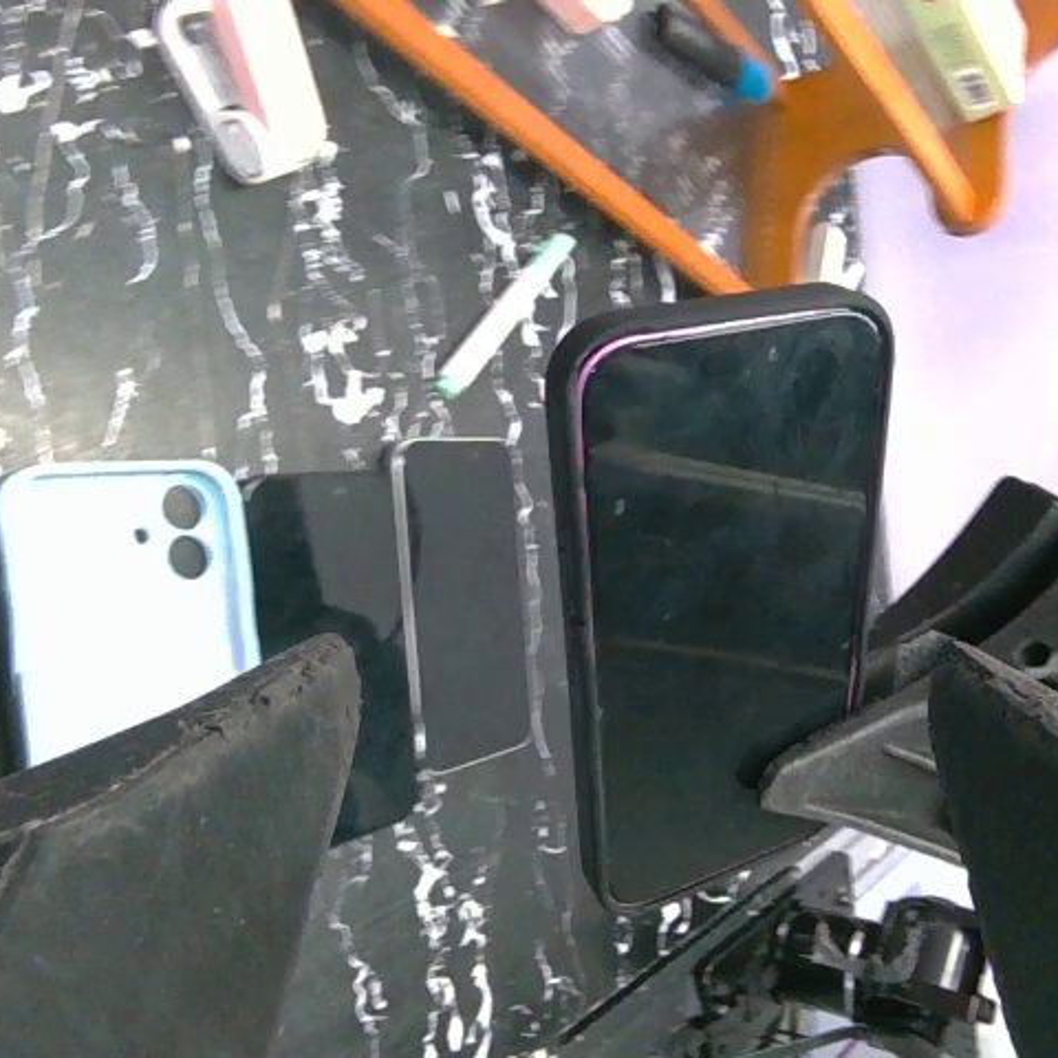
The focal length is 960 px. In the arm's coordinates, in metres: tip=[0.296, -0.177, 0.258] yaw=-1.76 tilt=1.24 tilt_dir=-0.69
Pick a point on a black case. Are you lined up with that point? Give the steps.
Black case: at (605, 329)
Spot straight below the gripper: (17, 643)
Gap right in the picture ≈ 0.008 m
Gap up in the picture ≈ 0.056 m
Picture right, in the arm's axes = (cos(yaw), sin(yaw)) = (cos(-1.76), sin(-1.76)) = (-0.188, -0.982)
Picture up, in the arm's axes = (-sin(yaw), cos(yaw)) = (0.982, -0.188)
Move = gap right × picture right + gap up × picture up = 0.008 × (-0.188, -0.982) + 0.056 × (0.982, -0.188) = (0.053, -0.018) m
Target = tip + move = (0.296, -0.177) + (0.053, -0.018) = (0.349, -0.195) m
Distance to move = √(0.053² + (-0.018)²) = 0.056 m
Lined up (within 0.02 m)? 0.056 ≥ 0.02, so no
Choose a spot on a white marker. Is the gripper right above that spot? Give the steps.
White marker: at (519, 296)
Spot straight below the gripper: (17, 643)
Gap right in the picture ≈ 0.209 m
Gap up in the picture ≈ 0.169 m
Picture right, in the arm's axes = (cos(yaw), sin(yaw)) = (cos(-1.76), sin(-1.76)) = (-0.188, -0.982)
Picture up, in the arm's axes = (-sin(yaw), cos(yaw)) = (0.982, -0.188)
Move = gap right × picture right + gap up × picture up = 0.209 × (-0.188, -0.982) + 0.169 × (0.982, -0.188) = (0.127, -0.237) m
Target = tip + move = (0.296, -0.177) + (0.127, -0.237) = (0.423, -0.414) m
Distance to move = √(0.127² + (-0.237)²) = 0.269 m
Lined up (within 0.02 m)? 0.269 ≥ 0.02, so no
